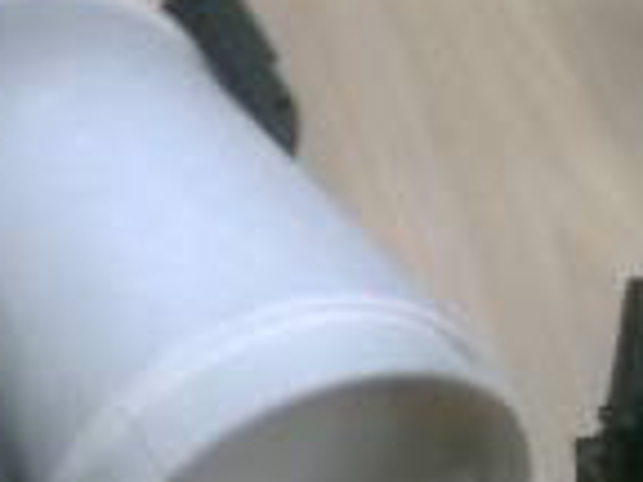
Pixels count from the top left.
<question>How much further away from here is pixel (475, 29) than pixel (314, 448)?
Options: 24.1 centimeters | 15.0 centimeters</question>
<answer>24.1 centimeters</answer>
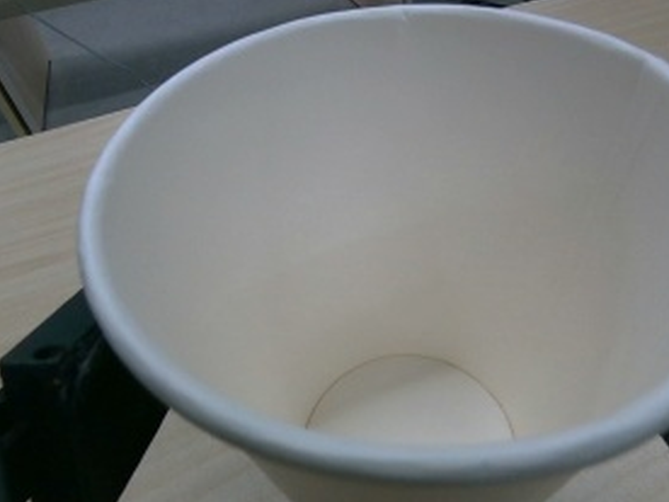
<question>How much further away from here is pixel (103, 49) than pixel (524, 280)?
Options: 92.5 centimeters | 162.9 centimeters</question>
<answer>162.9 centimeters</answer>
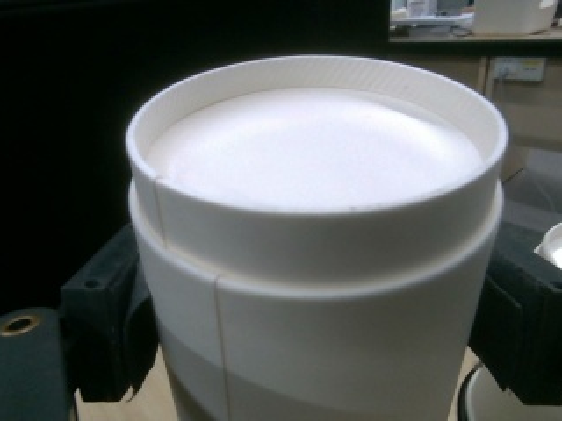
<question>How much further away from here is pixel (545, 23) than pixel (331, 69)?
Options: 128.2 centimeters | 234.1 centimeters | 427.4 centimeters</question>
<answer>128.2 centimeters</answer>
